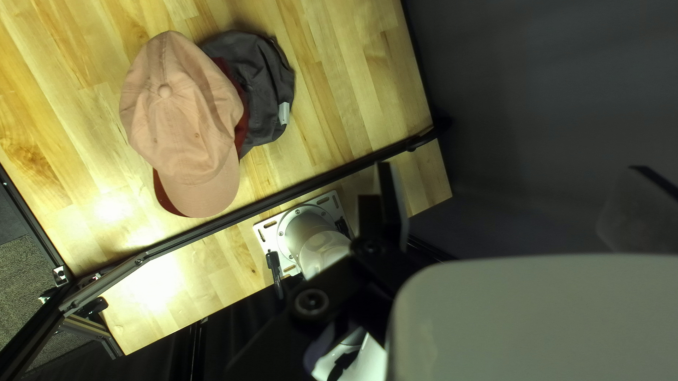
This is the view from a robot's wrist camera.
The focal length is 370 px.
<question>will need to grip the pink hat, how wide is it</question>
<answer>roughly 6.5 inches</answer>
